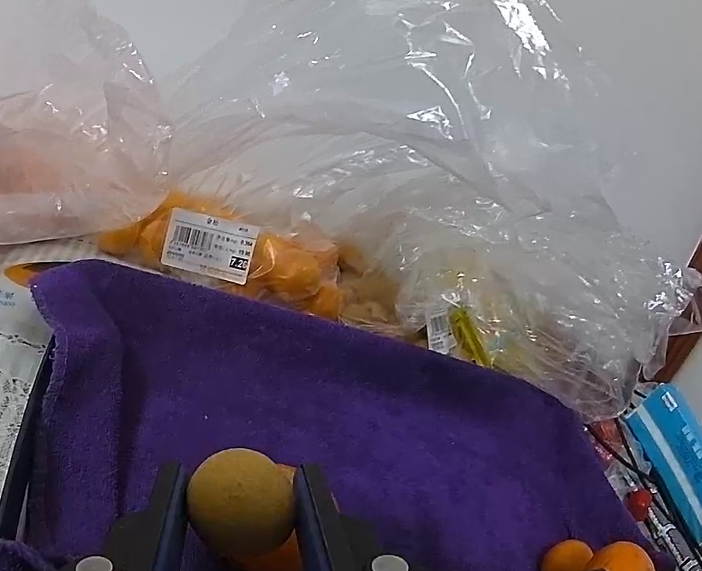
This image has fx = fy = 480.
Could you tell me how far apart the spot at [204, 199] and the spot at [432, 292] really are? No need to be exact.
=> approx. 15 cm
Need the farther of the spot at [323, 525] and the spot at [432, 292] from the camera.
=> the spot at [432, 292]
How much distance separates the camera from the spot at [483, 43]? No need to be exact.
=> approx. 16 cm
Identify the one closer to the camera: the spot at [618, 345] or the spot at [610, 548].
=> the spot at [610, 548]
